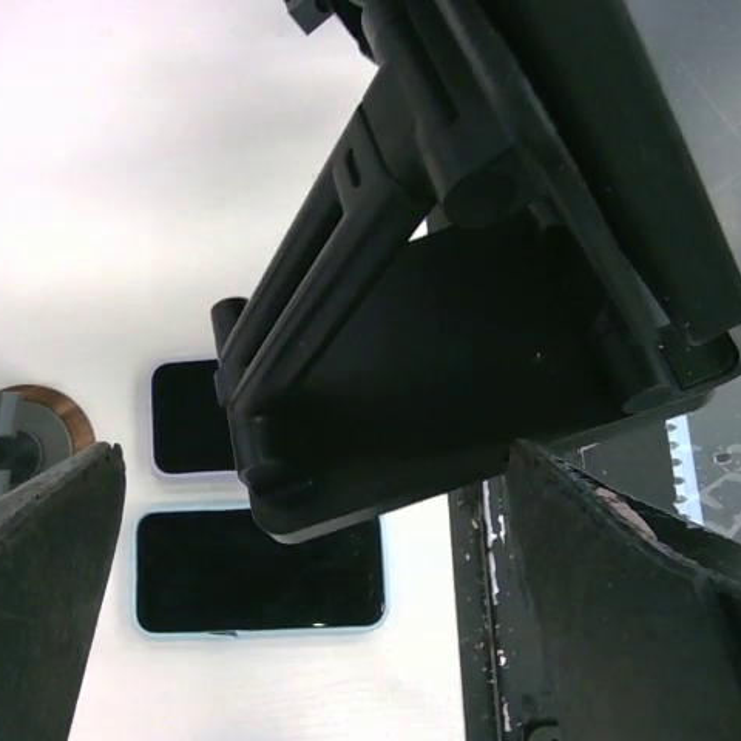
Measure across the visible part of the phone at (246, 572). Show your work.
Physical span ~ 14.6 cm
Endpoints: (135, 572), (385, 572)
Span in pixels = 385 - 135 = 250 px
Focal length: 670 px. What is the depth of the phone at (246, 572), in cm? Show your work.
Distance = focal length * physical span / span in pixels = 670 * 14.6 / 250 = 39.1 cm
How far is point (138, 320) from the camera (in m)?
0.43
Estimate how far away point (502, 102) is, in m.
0.09
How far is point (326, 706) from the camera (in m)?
0.38
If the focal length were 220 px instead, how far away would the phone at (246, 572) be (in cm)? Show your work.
Distance = focal length * physical span / span in pixels = 220 * 14.6 / 250 = 12.8 cm
